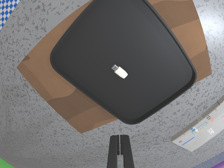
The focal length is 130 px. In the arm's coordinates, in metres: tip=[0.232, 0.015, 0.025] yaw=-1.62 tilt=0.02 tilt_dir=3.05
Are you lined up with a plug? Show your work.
Plug: at (119, 71)
Spot straight below the gripper: (117, 74)
Offset right in the picture ≈ 0.004 m
Offset up in the picture ≈ 0.009 m
Picture right, in the arm's axes = (cos(yaw), sin(yaw)) = (cos(-1.62), sin(-1.62)) = (-0.049, -0.999)
Picture up, in the arm's axes = (-sin(yaw), cos(yaw)) = (0.999, -0.049)
Move = offset right × picture right + offset up × picture up = 0.004 × (-0.049, -0.999) + 0.009 × (0.999, -0.049) = (0.009, -0.004) m
New position = tip + move = (0.232, 0.015) + (0.009, -0.004) = (0.241, 0.011) m
Length of the move = √(0.009² + (-0.004)²) = 0.010 m
Lined up (within 0.02 m)? 0.010 < 0.02, so yes
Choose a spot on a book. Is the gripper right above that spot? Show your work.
Book: at (207, 124)
Spot straight below the gripper: (117, 74)
Offset right in the picture ≈ 0.223 m
Offset up in the picture ≈ -0.132 m
Picture right, in the arm's axes = (cos(yaw), sin(yaw)) = (cos(-1.62), sin(-1.62)) = (-0.049, -0.999)
Picture up, in the arm's axes = (-sin(yaw), cos(yaw)) = (0.999, -0.049)
Move = offset right × picture right + offset up × picture up = 0.223 × (-0.049, -0.999) + (-0.132) × (0.999, -0.049) = (-0.143, -0.216) m
New position = tip + move = (0.232, 0.015) + (-0.143, -0.216) = (0.089, -0.201) m
Length of the move = √((-0.143)² + (-0.216)²) = 0.259 m
Lined up (within 0.02 m)? 0.259 ≥ 0.02, so no
